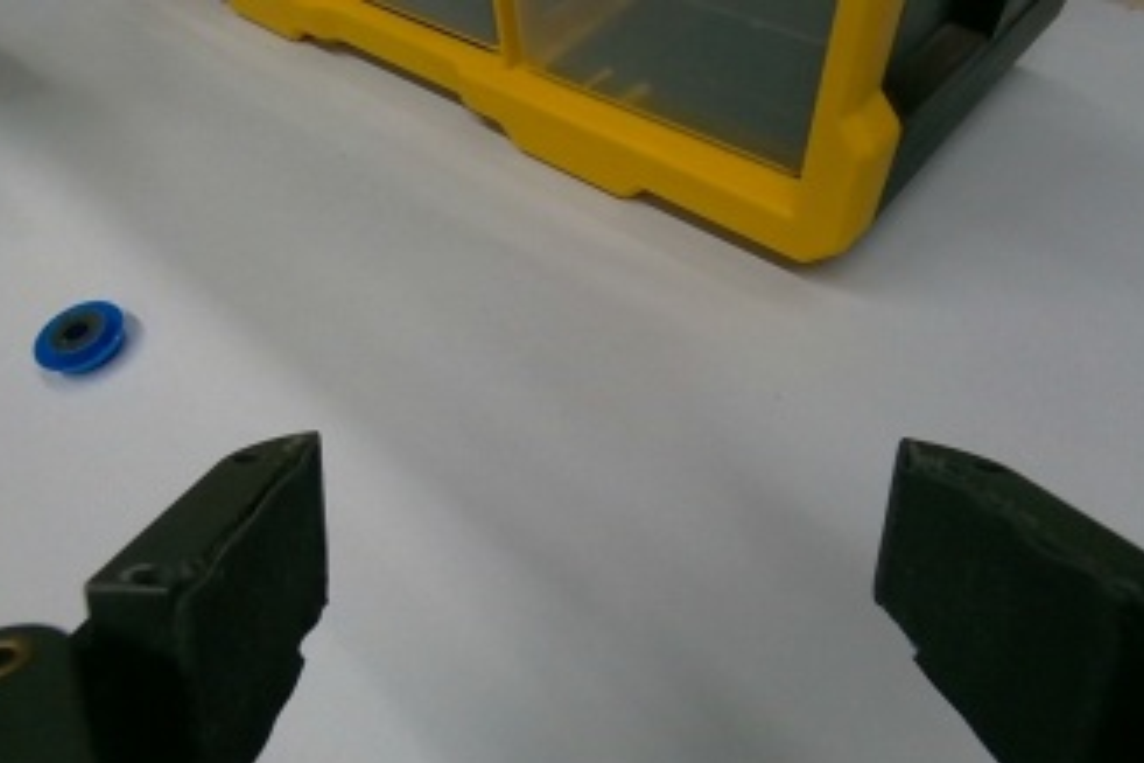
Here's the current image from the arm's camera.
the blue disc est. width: 0.028 m.
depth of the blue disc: 0.242 m.
